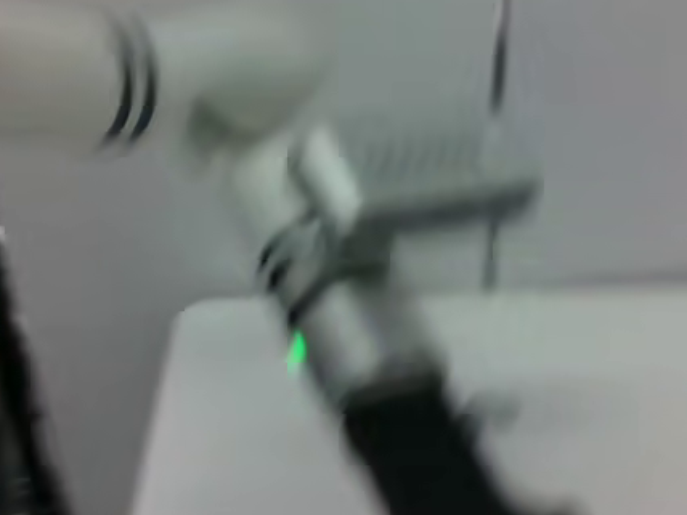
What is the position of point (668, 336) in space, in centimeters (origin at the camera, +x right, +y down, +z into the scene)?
(23.9, 5.8, 71.7)

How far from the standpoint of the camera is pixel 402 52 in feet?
2.243

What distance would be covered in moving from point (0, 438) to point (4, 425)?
2.22 inches

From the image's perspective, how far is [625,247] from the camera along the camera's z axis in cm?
77.6

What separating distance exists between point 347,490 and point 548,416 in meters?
0.147

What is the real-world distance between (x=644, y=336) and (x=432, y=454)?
1.148 ft

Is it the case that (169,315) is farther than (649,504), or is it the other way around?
(169,315)

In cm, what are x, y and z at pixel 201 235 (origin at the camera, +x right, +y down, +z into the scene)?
(-11.1, -1.8, 76.1)

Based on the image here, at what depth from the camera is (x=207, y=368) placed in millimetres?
698

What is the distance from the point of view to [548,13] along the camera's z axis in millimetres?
675

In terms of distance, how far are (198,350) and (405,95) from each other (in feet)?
0.789

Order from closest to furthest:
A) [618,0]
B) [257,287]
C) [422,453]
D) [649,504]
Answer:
[422,453], [649,504], [618,0], [257,287]

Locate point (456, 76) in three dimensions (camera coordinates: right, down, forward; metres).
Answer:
(0.081, -0.130, 0.695)

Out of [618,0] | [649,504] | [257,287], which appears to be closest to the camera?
[649,504]

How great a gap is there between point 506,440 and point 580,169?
9.14 inches

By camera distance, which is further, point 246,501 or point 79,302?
point 79,302

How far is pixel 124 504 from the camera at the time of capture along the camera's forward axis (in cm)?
89.8

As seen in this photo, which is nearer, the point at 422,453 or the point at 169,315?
the point at 422,453

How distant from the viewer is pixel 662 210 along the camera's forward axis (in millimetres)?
760

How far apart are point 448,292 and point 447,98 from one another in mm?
165

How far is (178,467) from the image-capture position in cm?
60.5

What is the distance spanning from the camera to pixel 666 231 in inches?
30.34

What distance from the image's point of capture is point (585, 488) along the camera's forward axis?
22.68 inches
